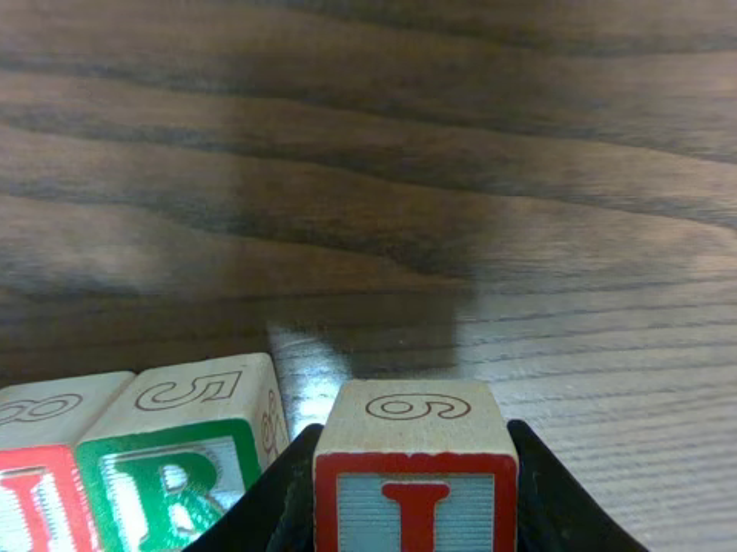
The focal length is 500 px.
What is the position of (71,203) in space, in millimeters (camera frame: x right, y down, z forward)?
(-61, -15, 108)

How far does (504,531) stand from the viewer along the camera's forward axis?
0.235 feet

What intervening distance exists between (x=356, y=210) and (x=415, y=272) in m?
0.02

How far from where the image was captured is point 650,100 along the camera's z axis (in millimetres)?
109

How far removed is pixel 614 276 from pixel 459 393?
0.180 ft

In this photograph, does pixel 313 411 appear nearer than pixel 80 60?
No

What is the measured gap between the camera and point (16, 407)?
0.344ft

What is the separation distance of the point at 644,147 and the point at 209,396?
0.360 feet

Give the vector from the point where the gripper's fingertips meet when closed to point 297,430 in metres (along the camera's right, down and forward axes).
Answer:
(-0.023, 0.004, 0.028)

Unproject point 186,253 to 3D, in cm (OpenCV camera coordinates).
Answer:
(-3.9, -0.5, 11.1)

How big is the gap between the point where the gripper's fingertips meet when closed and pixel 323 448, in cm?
2.7

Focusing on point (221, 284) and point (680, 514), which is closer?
point (221, 284)

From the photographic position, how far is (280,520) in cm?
6.3

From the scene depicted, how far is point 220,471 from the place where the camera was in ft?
0.29

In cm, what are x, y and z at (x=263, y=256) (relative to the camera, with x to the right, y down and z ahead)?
(-2.3, -0.4, 11.2)

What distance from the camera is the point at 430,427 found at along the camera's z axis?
0.08 meters

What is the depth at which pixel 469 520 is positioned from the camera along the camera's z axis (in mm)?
72

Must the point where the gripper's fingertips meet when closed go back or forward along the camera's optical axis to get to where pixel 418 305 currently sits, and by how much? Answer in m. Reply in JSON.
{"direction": "forward", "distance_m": 0.022}

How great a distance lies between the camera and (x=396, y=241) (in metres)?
0.11

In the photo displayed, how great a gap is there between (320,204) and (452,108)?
0.04m

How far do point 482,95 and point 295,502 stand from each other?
87 mm

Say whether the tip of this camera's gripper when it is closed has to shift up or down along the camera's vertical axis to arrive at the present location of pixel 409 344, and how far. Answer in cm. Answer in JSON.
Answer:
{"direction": "up", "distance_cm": 1.7}

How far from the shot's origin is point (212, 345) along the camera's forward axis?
0.382 ft

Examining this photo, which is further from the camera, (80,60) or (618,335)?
(618,335)
